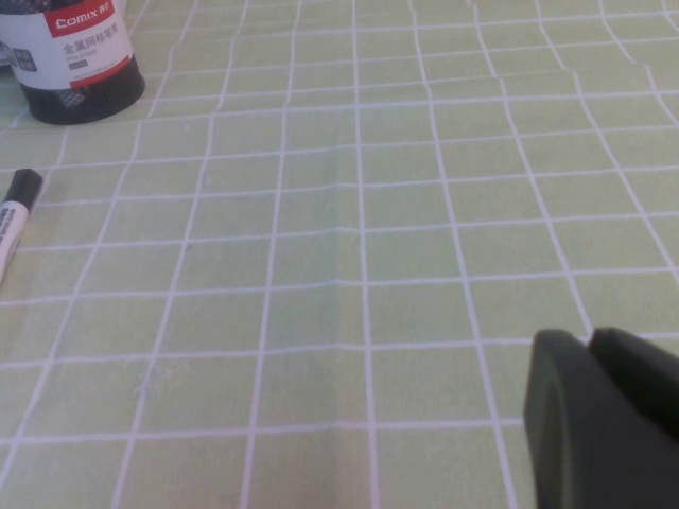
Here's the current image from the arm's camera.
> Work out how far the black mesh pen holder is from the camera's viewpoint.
about 42.2 centimetres
